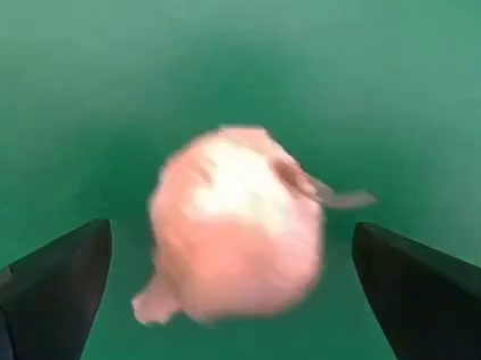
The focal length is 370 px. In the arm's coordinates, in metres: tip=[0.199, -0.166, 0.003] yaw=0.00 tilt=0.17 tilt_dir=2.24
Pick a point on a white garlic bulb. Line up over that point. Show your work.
White garlic bulb: pixel (233, 225)
Going straight down, the gripper lands at: (235, 235)
Error right in the image: about 0.000 m
Error up in the image: about 0.011 m
Image right, in the arm's axes = (cos(yaw), sin(yaw)) = (cos(0.00), sin(0.00)) = (1.000, 0.000)
Image up, in the arm's axes = (-sin(yaw), cos(yaw)) = (0.000, 1.000)
Move = error right * image right + error up * image up = 0.000 * (1.000, 0.000) + 0.011 * (0.000, 1.000) = (0.000, 0.011) m
Goal = tip + move = (0.199, -0.166) + (0.000, 0.011) = (0.199, -0.155) m
Length of the move = sqrt(0.000^2 + 0.011^2) = 0.011 m
Lined up to begin with (within 0.02 m)? 0.011 < 0.02, so yes
